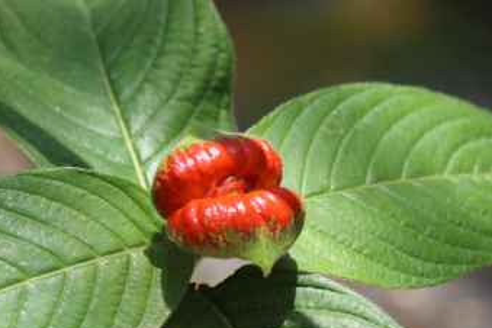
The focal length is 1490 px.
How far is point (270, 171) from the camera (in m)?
0.42
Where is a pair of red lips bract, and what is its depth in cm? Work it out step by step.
Pixel: (228, 201)
Endpoints: (160, 167), (298, 234)
Apparent size = √((298 − 160)² + (234 − 167)²) = 153 px
Physical size ≈ 4.2 cm
Distance = focal length × physical size / apparent size = 1490 × 4.2 / 153 = 40.9 cm
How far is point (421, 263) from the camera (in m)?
0.45
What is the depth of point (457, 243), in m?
0.46
